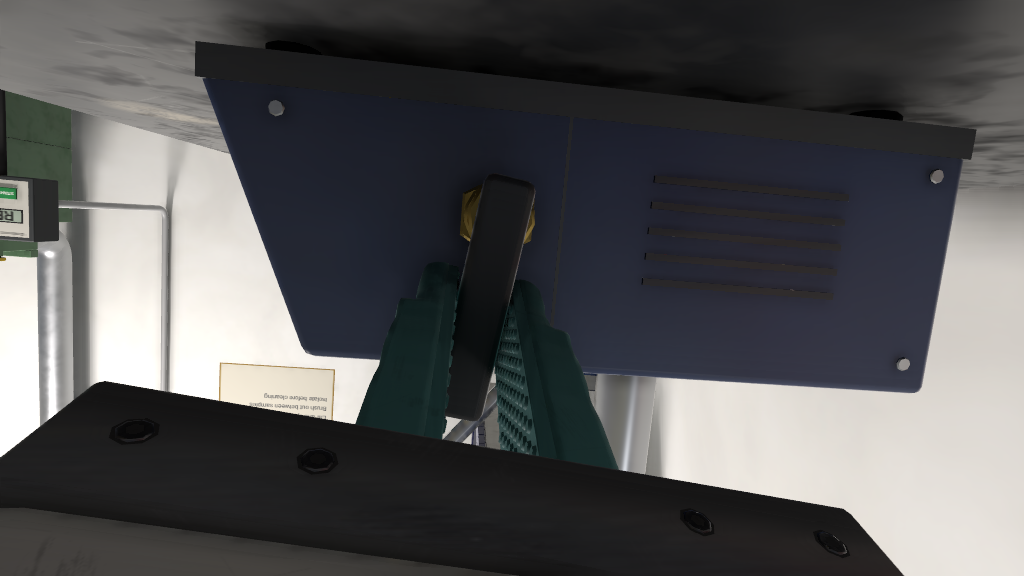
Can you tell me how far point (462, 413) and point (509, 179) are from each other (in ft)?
0.239

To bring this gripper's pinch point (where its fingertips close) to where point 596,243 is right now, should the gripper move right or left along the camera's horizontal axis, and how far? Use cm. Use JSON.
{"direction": "right", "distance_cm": 4.6}

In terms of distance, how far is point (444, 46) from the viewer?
0.194 meters

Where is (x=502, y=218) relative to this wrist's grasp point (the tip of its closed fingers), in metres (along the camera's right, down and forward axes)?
(0.010, -0.026, -0.028)

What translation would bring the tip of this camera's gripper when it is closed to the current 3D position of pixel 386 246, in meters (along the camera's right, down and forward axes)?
(-0.035, -0.021, 0.016)

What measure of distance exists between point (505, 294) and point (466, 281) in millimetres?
12

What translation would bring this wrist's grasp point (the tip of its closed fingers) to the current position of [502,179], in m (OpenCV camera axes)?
(0.010, -0.037, -0.029)

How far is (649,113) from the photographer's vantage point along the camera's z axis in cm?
20.2

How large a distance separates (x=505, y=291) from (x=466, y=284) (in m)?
0.012

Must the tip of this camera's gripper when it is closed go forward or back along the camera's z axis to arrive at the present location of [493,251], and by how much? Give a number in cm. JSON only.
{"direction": "back", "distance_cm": 2.7}

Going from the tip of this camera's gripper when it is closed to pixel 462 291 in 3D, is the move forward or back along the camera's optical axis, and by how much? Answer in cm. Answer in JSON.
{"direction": "back", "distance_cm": 2.5}

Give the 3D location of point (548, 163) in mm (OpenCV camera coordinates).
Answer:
(14, -47, 202)

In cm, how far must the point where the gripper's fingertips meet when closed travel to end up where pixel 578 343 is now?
5.0

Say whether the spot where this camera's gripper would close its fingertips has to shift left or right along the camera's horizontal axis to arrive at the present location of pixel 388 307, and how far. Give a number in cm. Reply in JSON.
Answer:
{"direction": "left", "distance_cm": 3.5}

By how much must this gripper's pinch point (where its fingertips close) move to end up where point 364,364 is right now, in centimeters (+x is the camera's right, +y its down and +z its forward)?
(-54.9, 28.6, 183.2)

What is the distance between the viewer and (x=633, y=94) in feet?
0.659

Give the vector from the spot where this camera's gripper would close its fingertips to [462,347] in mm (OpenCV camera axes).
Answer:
(-3, 13, -24)

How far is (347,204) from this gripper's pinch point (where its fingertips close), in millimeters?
62

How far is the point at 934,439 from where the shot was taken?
45.3 cm

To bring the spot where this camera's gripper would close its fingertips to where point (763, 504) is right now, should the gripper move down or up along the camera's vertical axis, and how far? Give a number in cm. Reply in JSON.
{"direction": "down", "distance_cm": 2.7}
